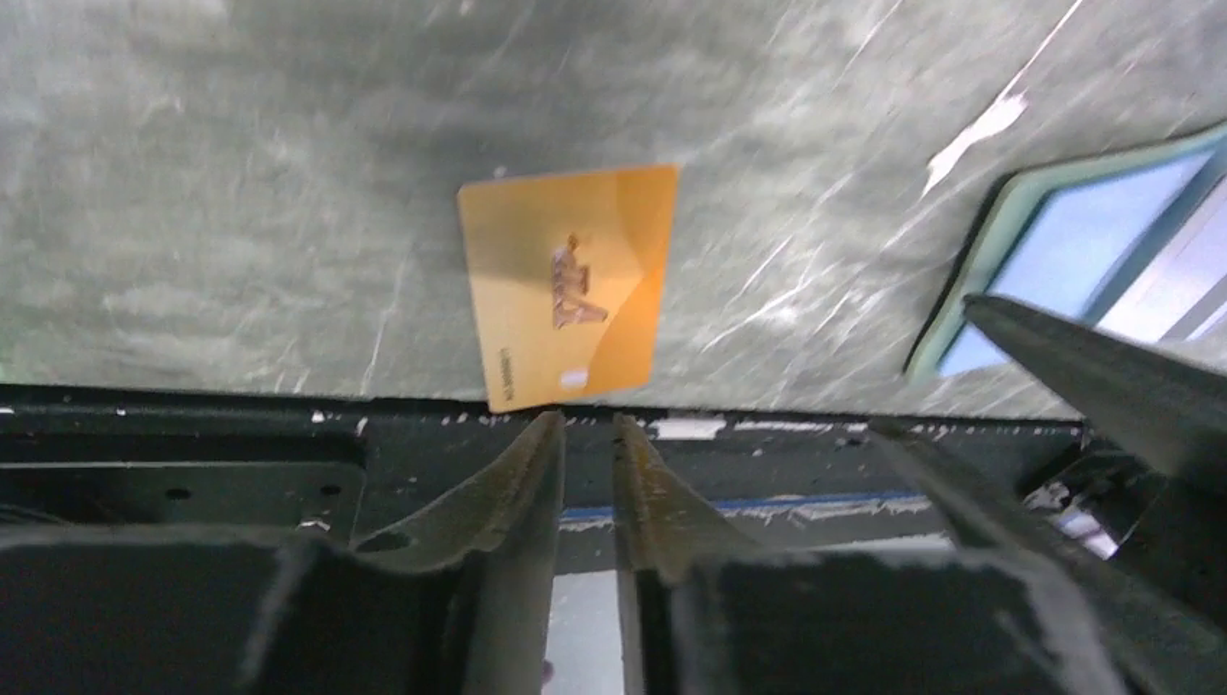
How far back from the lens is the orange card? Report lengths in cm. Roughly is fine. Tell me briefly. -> Roughly 16 centimetres from the viewpoint.
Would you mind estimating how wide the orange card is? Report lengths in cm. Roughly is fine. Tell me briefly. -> Best guess: 5 centimetres.
